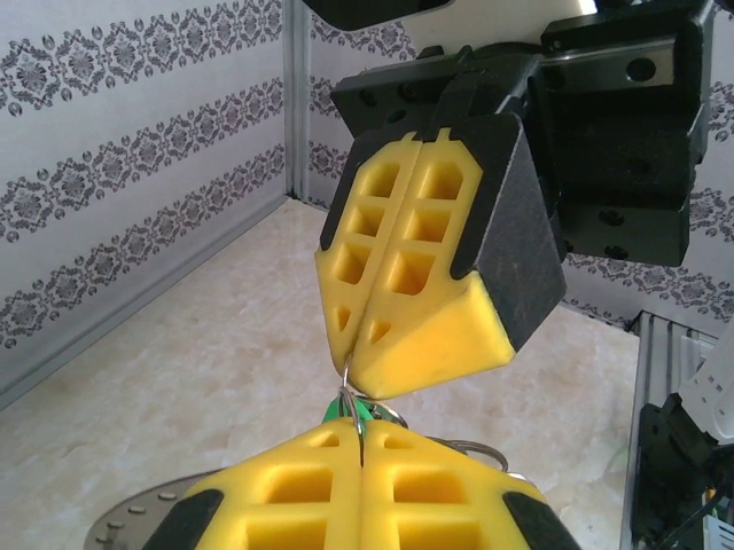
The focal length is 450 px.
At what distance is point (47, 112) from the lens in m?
0.516

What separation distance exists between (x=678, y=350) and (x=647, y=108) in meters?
0.778

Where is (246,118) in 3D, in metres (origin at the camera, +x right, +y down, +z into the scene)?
(-0.204, -0.289, 0.811)

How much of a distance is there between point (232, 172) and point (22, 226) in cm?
36.7

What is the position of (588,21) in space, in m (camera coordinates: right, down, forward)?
(0.056, -0.062, 0.108)

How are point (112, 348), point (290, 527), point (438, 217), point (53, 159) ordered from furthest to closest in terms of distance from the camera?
point (112, 348) → point (53, 159) → point (438, 217) → point (290, 527)

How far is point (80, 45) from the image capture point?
0.520 meters

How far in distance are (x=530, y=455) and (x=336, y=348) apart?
54.6 cm

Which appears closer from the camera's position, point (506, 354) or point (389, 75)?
point (506, 354)

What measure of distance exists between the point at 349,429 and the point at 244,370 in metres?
0.573

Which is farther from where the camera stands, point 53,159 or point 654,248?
point 53,159

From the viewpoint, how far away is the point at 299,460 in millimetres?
74

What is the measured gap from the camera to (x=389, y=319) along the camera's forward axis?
106mm

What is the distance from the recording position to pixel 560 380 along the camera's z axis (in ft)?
2.166

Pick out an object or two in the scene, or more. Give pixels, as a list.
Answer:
- green key (344,407)

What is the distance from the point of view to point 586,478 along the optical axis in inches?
21.66

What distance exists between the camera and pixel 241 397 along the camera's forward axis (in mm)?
596

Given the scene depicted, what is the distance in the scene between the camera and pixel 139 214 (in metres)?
0.685
